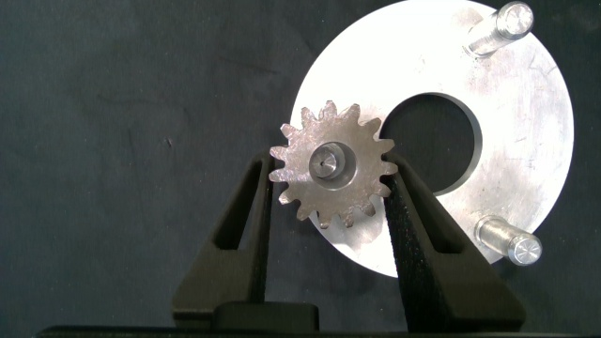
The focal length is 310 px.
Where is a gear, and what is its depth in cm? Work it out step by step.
Pixel: (336, 186)
Edge pixels: (328, 101), (336, 214)
Size in the image = sqrt((336 - 328)**2 + (214 - 101)**2) = 113 px
Actual size ~ 3.9 cm
Depth = focal length * actual size / size in the image = 310 * 3.9 / 113 = 10.7 cm
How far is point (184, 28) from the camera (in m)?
0.147
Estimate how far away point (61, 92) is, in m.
0.151
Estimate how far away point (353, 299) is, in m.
0.165
